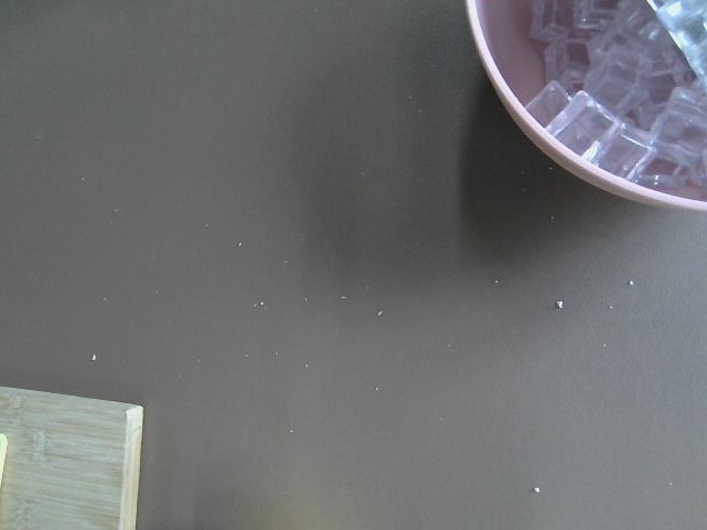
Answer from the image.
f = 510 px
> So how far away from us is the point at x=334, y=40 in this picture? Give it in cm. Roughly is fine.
32 cm
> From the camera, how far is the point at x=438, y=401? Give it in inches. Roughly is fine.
12 in
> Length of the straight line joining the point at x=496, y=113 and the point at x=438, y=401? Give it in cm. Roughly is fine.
17 cm
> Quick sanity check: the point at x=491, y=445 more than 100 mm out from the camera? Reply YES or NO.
YES
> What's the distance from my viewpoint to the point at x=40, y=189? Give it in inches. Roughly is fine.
14 in
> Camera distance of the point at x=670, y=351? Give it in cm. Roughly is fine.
27 cm
